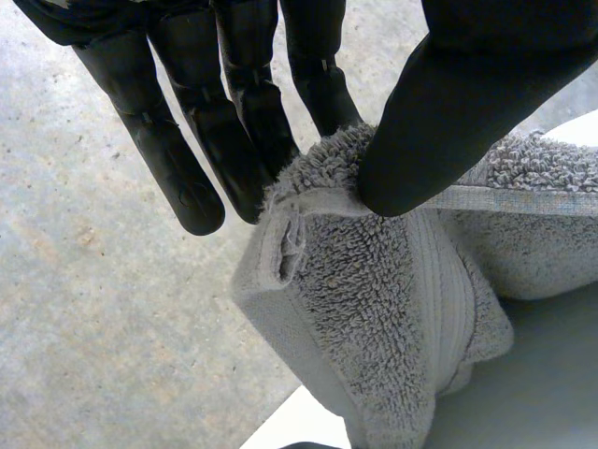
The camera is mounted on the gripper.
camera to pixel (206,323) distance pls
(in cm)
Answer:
I'd say 59.7 centimetres.
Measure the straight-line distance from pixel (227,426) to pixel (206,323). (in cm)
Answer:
Straight line: 16.7 centimetres.
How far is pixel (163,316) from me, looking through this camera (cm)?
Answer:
Roughly 58.0 centimetres from the viewpoint.
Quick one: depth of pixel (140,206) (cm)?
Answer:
The depth is 59.3 centimetres.
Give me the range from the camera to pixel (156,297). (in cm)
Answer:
The depth is 58.1 centimetres.
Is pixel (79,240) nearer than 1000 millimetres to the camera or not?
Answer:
yes
